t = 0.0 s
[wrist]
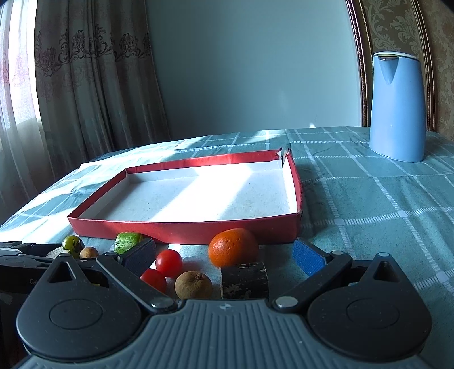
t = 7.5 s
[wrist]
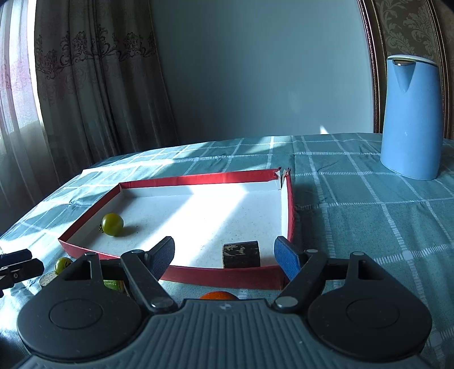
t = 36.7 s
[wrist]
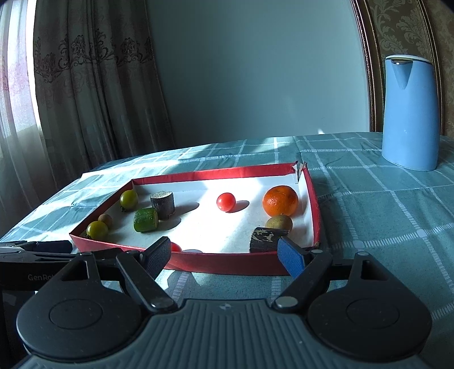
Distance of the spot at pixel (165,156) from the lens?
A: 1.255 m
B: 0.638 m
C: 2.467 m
B
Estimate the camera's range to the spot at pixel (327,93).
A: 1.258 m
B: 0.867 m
B
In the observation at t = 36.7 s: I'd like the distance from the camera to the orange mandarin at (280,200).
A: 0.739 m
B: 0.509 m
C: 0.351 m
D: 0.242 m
D
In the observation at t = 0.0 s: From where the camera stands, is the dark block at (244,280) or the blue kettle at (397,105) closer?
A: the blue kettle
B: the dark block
B
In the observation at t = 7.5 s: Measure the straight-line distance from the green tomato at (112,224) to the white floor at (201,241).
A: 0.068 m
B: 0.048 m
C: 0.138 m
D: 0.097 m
C
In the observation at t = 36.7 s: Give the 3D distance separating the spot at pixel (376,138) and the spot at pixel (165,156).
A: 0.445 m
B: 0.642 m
B
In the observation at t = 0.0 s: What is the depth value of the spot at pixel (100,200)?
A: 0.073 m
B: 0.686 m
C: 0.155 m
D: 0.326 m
D
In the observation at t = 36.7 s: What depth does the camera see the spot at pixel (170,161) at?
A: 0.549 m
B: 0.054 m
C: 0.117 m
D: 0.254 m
A
